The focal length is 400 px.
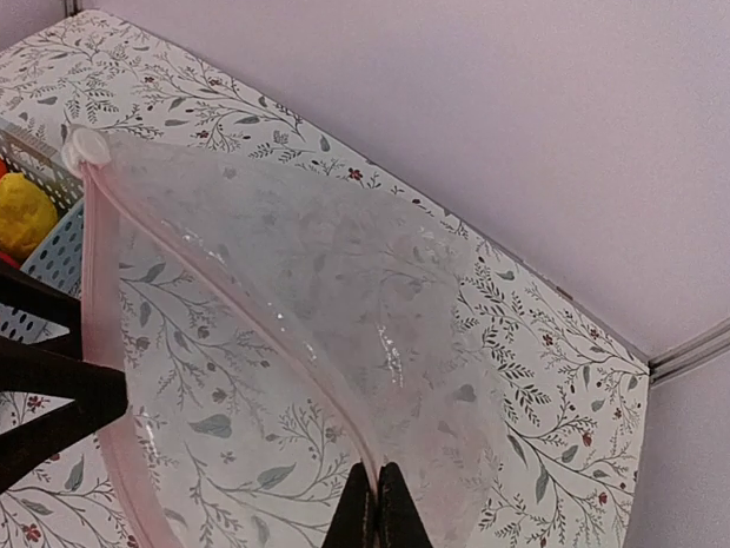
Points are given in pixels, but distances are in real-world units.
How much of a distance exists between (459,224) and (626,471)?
1.232ft

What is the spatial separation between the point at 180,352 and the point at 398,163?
337 mm

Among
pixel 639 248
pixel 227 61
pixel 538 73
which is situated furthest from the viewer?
pixel 227 61

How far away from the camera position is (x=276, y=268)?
0.37m

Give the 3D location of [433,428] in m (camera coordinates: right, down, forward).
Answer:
(0.061, 0.137, 0.336)

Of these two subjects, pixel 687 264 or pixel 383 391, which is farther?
pixel 687 264

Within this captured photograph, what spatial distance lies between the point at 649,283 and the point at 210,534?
544mm

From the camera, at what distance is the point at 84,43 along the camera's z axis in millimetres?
445

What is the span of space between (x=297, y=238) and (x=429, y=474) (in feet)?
0.83

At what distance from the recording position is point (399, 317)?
0.38m

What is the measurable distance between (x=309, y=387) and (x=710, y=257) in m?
0.47

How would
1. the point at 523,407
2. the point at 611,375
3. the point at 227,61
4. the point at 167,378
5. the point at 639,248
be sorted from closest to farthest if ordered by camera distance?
1. the point at 167,378
2. the point at 523,407
3. the point at 639,248
4. the point at 611,375
5. the point at 227,61

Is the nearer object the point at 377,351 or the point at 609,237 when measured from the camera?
the point at 377,351

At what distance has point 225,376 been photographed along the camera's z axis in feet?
0.99

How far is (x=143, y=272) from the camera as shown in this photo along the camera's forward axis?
0.32 meters

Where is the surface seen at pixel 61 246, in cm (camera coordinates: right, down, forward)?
(-23.1, -2.0, 24.5)

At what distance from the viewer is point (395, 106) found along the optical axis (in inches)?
17.11

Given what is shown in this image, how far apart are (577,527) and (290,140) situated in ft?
1.78

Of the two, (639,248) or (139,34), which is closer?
(639,248)

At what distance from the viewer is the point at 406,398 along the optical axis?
34.4 centimetres

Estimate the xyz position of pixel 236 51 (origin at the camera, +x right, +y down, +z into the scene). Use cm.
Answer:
(-17.6, -30.1, 46.8)

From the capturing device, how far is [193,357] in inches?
11.88

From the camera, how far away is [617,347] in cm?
46.8
